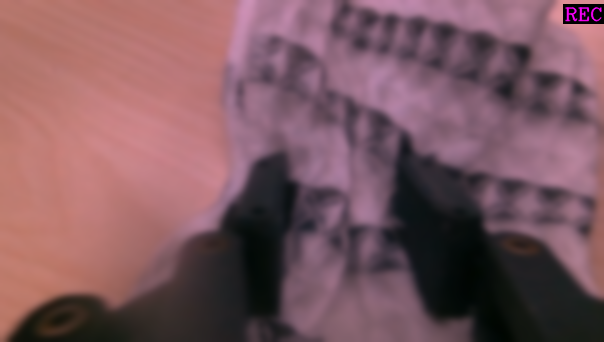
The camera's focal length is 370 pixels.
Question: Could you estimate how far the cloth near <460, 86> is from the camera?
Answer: The depth is 10.3 centimetres.

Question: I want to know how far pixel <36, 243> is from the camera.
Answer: About 11.1 centimetres from the camera.

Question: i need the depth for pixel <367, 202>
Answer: About 9.5 centimetres.

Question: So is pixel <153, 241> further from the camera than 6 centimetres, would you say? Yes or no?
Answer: Yes

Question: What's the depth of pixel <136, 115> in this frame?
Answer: Its depth is about 13.0 centimetres.

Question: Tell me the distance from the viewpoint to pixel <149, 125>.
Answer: Estimated at 12.8 centimetres.

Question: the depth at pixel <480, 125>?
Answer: The depth is 10.0 centimetres.

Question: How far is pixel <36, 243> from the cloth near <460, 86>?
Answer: My estimate is 13.2 centimetres.

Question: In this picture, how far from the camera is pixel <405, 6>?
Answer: 11.5 centimetres or so.

